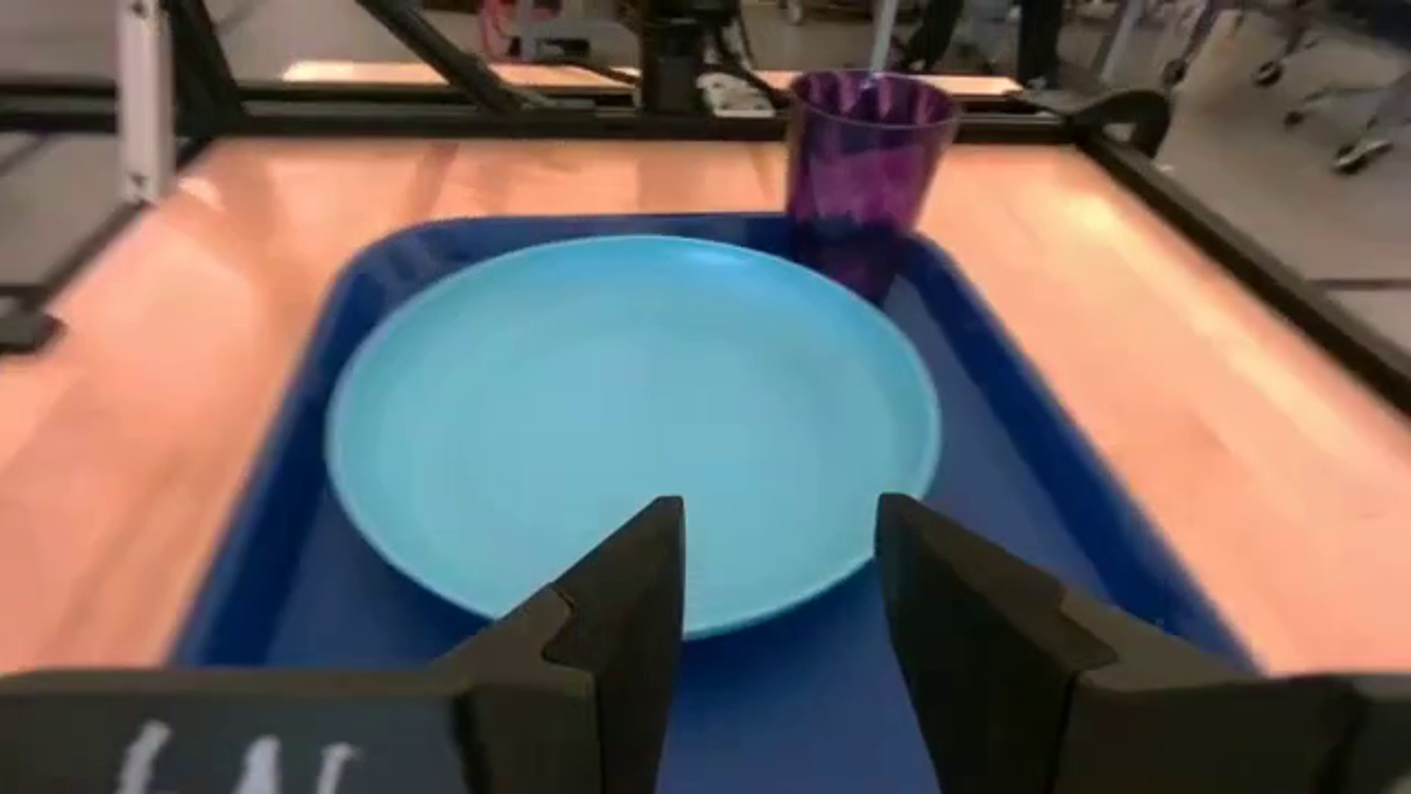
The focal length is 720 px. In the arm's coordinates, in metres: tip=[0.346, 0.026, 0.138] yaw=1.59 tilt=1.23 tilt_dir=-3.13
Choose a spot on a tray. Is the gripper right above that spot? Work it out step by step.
Tray: at (790, 713)
Spot straight below the gripper: below the picture
Gap right in the picture ≈ 0.018 m
Gap up in the picture ≈ 0.042 m
Picture right, in the arm's axes = (cos(yaw), sin(yaw)) = (cos(1.59), sin(1.59)) = (-0.019, 1.000)
Picture up, in the arm's axes = (-sin(yaw), cos(yaw)) = (-1.000, -0.019)
Move = gap right × picture right + gap up × picture up = 0.018 × (-0.019, 1.000) + 0.042 × (-1.000, -0.019) = (-0.042, 0.017) m
New position = tip + move = (0.346, 0.026) + (-0.042, 0.017) = (0.304, 0.043) m
Length of the move = √((-0.042)² + 0.017²) = 0.045 m
Lined up (within 0.02 m)? 0.045 ≥ 0.02, so no
